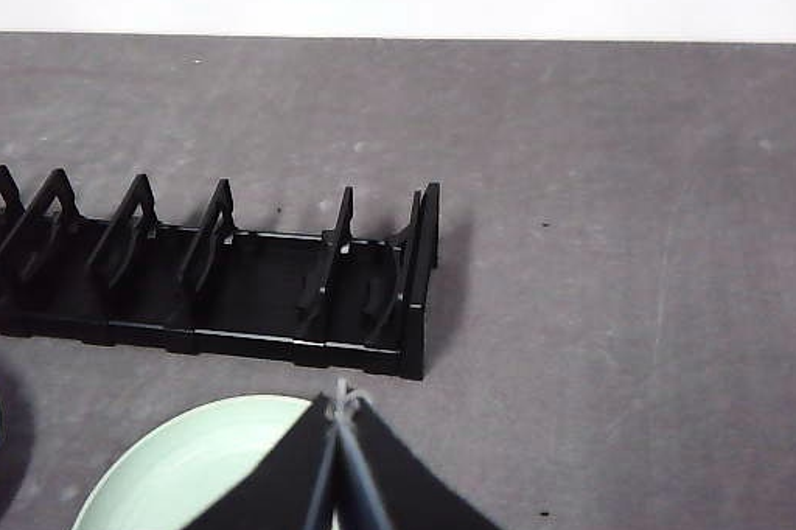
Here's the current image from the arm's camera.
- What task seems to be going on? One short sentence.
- The gripper seems to be putting a plate into a rack.
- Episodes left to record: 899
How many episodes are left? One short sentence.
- There are 899 episodes left to record.
- What vertical correction in the tool frame aligns the tool tip with the green plate at (179, 488)? Use inches.
- Down by 8.5 in.
- How much farther forward along the approach axis is the green plate at (179, 488) than the fingertips? Use inches.
- 9.8 in.
- how much do we shift the wrist sideways to center the fingers on the green plate at (179, 488)
Use inches.
- Left by 4.1 in.
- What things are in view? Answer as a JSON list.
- ["black rack", "pale green plate", "gripper", "grey surface"]
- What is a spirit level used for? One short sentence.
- A spirit level is used to check whether a surface is level or plumb.
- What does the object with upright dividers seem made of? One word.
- Plastic
